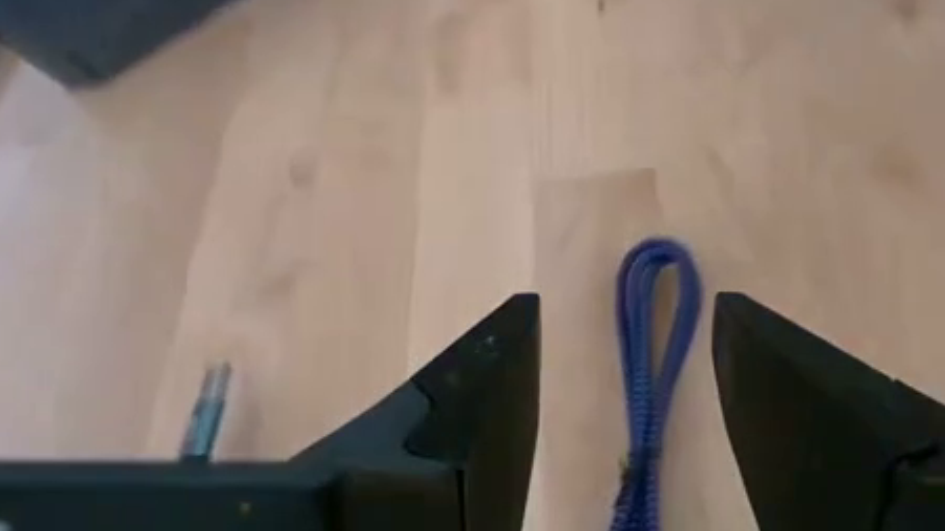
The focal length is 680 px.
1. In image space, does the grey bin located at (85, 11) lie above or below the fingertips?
The grey bin located at (85, 11) appears above the fingertips in the 2D image.
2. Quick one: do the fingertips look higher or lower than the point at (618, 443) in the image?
In the image, the fingertips appear higher than the point at (618, 443).
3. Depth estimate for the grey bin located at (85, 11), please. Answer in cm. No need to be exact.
The camera sees the grey bin at a depth of 31 centimetres.
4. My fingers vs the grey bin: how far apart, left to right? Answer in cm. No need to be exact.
Laterally, the grey bin lies away from the gripper tips by 23 centimetres left.
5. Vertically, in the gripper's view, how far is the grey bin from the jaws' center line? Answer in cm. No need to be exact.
For the arm to point straight at the grey bin, its up/down shift in the gripper's own frame is 4 centimetres up.
